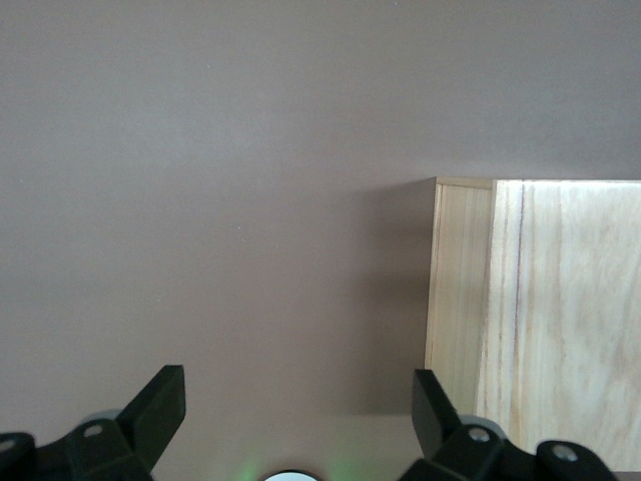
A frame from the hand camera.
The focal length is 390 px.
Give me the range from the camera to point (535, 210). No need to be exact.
40 cm

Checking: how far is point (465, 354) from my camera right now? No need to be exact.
48 cm

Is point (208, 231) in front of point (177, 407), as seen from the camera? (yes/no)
no

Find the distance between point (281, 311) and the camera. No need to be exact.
64 cm

